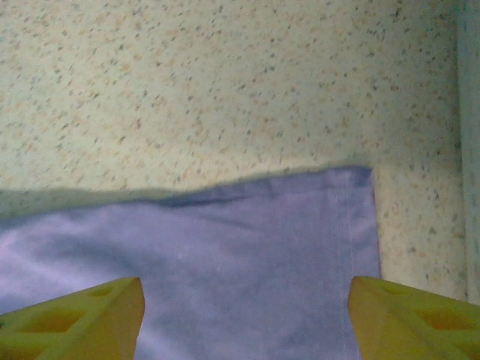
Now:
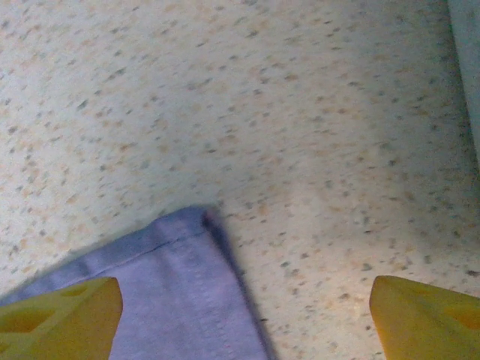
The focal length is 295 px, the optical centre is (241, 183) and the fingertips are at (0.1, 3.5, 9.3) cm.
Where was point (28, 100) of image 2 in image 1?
[205, 79]
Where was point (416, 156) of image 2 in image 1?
out of view
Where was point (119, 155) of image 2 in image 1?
[262, 125]
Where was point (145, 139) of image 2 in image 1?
[283, 117]
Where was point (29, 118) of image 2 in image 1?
[203, 91]
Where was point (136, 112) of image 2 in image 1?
[278, 97]
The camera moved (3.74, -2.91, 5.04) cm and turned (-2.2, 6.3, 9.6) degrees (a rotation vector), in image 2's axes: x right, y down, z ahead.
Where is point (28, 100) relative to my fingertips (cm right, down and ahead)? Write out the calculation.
In image 1: (205, 79)
Lens distortion: small
With the camera's turn undone = (205, 79) rotated by (2.2, -6.3, -9.6) degrees = (152, 74)
Parallax in x = 152 - 28 = 124 px
Pixels from centre = 152 - 241 = -89 px
Depth = (focal length * move right - pixels from centre * move ahead) / parallax = (295 * 3.74 - (-89) * 5.04) / 124 = (1103.3 - (-448.56)) / 124 = 1551.86 / 124 = 12.5 cm
Right of the camera = (x - centre x) * depth / focal length = (28 - 241) * 12.5 / 295 = -9.0 cm
Down from the camera = (y - centre y) * depth / focal length = (100 - 183) * 12.5 / 295 = -3.5 cm
From the fingertips = (right, down, depth) - fingertips = (-9.0, -3.5, 12.5) - (0.1, 3.5, 9.3) = (-9.1, -7.0, 3.2) cm
Between the fingers? no
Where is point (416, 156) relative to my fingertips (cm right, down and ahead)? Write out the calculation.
In image 1: out of view, so can't triangulate
Depth ~ 11.5 cm
Right of the camera = (x - centre x) * depth / focal length = (416 - 241) * 11.5 / 295 = 6.8 cm
Down from the camera = (y - centre y) * depth / focal length = (156 - 183) * 11.5 / 295 = -1.1 cm
From the fingertips = (right, down, depth) - fingertips = (6.8, -1.1, 11.5) - (0.1, 3.5, 9.3) = (6.7, -4.6, 2.2) cm
Between the fingers? no
